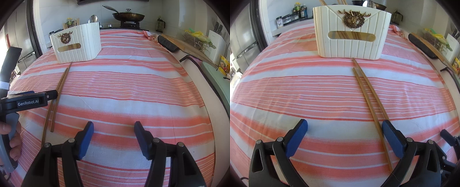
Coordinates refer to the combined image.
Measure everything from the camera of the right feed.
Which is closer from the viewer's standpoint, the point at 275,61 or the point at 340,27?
the point at 340,27

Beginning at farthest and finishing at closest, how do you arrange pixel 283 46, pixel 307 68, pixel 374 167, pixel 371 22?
1. pixel 283 46
2. pixel 307 68
3. pixel 371 22
4. pixel 374 167

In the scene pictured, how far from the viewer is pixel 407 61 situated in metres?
0.211

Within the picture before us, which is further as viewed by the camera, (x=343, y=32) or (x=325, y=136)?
(x=343, y=32)

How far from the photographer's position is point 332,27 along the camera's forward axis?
13.4cm

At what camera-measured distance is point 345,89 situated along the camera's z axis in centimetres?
14.3

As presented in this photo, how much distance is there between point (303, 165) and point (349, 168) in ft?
0.190

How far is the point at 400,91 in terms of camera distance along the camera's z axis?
0.146m

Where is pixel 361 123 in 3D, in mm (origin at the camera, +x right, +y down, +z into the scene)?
(23, 37, 113)

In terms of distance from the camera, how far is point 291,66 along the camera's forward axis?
7.02 inches

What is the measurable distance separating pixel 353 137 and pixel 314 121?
0.055 metres

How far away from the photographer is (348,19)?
119 mm

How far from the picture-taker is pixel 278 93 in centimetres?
13.5

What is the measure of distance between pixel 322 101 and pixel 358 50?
0.136 m

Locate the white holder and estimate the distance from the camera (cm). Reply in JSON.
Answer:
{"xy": [352, 41], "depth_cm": 16.0}

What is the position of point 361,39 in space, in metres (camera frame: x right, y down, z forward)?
(0.035, -0.115, 0.156)

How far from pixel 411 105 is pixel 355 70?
0.129 metres

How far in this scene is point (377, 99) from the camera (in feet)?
0.434
